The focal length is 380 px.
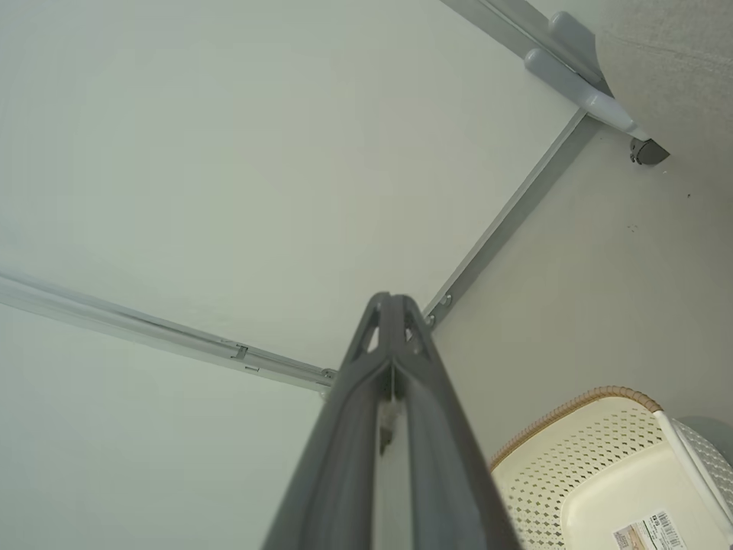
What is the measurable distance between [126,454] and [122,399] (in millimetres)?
123

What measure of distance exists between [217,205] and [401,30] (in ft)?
1.715

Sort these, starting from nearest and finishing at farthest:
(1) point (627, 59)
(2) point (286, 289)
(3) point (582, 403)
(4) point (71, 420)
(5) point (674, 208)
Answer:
(1) point (627, 59)
(3) point (582, 403)
(5) point (674, 208)
(4) point (71, 420)
(2) point (286, 289)

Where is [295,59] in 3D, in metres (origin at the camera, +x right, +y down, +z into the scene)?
(-0.131, -0.398, 0.684)

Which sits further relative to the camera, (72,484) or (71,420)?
(71,420)

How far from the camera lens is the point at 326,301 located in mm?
1010

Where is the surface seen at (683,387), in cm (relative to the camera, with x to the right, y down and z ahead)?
(41.2, 14.7, 46.1)

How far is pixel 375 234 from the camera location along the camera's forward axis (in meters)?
0.897

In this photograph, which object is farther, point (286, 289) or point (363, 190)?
point (286, 289)

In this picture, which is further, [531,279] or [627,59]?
[531,279]

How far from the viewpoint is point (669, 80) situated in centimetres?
27.4

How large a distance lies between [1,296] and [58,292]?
4.32 inches

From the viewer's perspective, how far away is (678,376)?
472 millimetres

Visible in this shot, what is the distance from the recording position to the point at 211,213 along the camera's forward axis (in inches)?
33.75

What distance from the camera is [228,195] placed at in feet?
2.731

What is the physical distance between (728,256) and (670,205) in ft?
0.425

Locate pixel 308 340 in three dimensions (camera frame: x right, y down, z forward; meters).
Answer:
(-0.169, 0.190, 1.093)

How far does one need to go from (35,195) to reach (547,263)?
1.121 m

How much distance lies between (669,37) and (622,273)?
0.426m

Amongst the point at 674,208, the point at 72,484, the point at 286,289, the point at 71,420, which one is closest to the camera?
the point at 674,208

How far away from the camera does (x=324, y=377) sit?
1141 millimetres

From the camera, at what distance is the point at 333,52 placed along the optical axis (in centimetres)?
67.7

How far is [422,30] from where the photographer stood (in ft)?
2.157
